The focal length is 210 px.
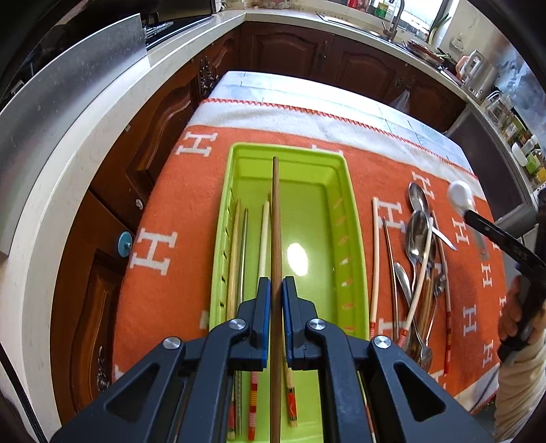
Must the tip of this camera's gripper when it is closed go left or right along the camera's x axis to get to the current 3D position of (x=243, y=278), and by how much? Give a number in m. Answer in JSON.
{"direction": "left", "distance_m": 0.025}

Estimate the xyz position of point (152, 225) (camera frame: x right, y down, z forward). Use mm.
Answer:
(-125, -6, 194)

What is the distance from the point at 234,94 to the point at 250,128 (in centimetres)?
11.4

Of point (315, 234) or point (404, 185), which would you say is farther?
point (404, 185)

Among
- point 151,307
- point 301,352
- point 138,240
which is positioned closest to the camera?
point 301,352

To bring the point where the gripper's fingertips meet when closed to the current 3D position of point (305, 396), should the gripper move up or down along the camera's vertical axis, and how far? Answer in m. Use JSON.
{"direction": "down", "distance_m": 0.115}

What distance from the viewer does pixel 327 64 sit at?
2.068 ft

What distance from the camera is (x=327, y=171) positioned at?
21.8cm

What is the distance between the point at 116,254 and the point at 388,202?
374 millimetres

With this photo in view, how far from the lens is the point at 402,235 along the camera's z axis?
22.6 centimetres

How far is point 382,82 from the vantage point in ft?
2.130

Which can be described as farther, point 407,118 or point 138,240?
point 407,118

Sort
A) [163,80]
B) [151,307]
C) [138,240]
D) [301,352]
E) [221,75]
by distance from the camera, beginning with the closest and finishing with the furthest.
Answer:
[301,352]
[151,307]
[138,240]
[163,80]
[221,75]

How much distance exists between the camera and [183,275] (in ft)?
0.590

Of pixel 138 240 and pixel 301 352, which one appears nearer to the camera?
pixel 301 352

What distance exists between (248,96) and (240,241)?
26.9 centimetres

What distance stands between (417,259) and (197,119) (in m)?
0.356

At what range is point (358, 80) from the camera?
671 mm

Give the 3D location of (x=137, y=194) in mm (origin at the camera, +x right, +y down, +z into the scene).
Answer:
(-204, -56, 269)

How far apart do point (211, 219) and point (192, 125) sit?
159 mm

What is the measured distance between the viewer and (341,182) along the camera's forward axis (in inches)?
7.90

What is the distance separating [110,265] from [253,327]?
0.254 metres

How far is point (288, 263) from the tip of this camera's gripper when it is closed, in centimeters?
6.7

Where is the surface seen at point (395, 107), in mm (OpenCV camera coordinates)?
(573, -575, 718)

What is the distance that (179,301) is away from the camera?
0.170 metres

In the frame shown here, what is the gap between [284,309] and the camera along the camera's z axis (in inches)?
3.74

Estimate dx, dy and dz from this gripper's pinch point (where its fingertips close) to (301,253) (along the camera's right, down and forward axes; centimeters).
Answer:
(2.9, -1.3, 7.0)
